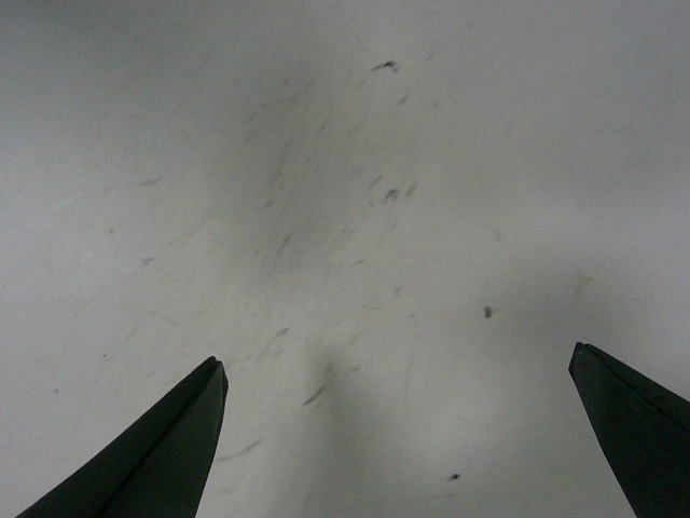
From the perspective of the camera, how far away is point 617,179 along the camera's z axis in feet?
0.53

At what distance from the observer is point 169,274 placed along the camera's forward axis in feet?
0.44

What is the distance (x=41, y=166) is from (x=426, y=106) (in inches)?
5.01

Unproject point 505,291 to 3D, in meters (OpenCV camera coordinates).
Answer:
(0.058, 0.010, 0.155)

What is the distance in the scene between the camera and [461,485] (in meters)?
0.15

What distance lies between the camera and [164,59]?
140 millimetres

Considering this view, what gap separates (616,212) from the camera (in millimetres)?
162

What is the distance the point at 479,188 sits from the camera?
0.507 ft

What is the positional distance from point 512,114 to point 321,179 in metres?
0.07

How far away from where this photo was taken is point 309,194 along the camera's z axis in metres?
0.15

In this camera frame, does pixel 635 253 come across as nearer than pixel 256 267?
No

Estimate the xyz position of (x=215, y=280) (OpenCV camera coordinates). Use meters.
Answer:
(-0.041, 0.005, 0.136)

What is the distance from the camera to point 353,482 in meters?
0.15

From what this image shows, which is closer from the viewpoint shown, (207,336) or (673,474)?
(673,474)

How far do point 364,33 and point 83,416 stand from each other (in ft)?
0.51

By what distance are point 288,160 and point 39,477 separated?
12.5 cm

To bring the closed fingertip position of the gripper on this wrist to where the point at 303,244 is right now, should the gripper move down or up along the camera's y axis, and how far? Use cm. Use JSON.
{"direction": "up", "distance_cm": 2.9}

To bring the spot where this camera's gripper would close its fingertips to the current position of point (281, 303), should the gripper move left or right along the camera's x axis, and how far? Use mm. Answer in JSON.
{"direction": "left", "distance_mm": 29}

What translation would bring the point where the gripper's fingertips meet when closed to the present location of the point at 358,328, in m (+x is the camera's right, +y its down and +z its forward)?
(-0.003, 0.000, 0.048)

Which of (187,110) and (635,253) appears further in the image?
(635,253)

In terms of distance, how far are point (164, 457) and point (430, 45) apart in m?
0.15

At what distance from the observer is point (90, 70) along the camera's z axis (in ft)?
0.45

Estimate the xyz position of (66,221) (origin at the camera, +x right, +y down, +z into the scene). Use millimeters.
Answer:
(-86, -13, 131)

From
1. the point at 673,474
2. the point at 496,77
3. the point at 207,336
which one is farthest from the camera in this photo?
the point at 496,77

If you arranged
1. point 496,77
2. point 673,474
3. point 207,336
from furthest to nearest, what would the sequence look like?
1. point 496,77
2. point 207,336
3. point 673,474

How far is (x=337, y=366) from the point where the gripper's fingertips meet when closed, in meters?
0.05

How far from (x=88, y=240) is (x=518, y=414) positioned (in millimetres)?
157
